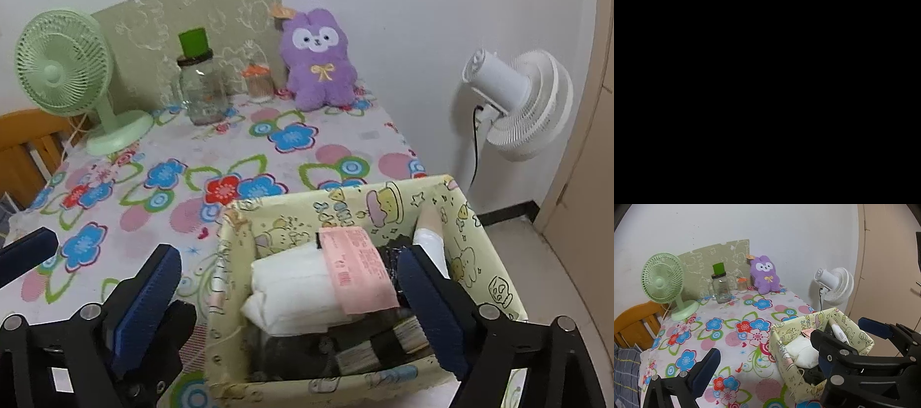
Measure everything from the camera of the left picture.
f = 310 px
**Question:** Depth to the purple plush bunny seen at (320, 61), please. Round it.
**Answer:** The purple plush bunny seen at (320, 61) is at a depth of 0.55 m.

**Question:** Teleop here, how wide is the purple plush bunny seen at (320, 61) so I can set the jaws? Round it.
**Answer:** The width across the purple plush bunny seen at (320, 61) works out to 0.13 m.

